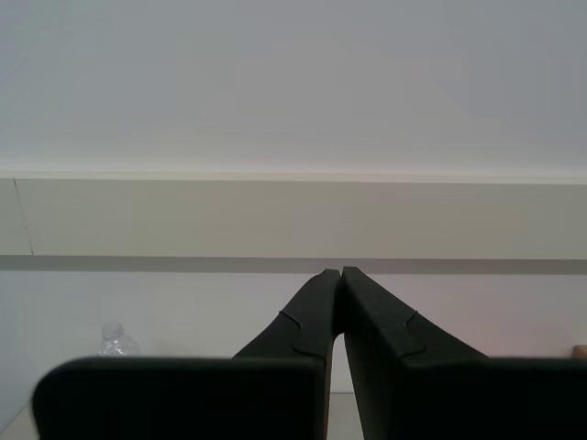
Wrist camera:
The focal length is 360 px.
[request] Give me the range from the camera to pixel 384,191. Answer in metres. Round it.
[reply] 0.38 metres.
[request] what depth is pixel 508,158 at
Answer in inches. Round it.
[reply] 15 inches.
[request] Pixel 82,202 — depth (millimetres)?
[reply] 394 millimetres.
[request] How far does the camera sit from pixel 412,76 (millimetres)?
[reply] 357 millimetres.
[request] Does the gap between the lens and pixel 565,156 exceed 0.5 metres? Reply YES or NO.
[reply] NO.
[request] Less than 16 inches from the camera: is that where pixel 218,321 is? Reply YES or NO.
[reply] NO.
